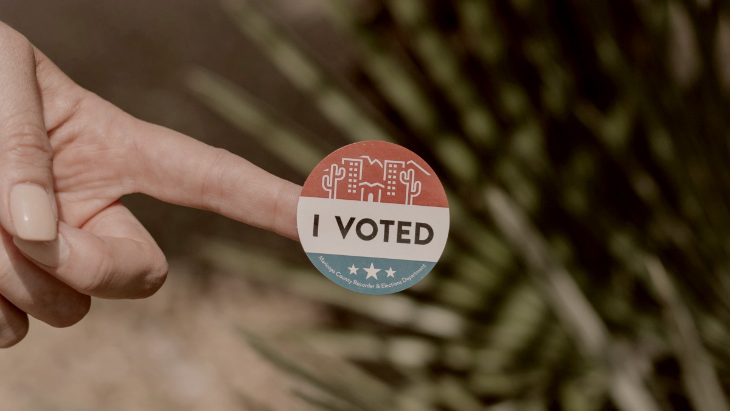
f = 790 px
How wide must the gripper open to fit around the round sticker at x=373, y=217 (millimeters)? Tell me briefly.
roughly 42 mm
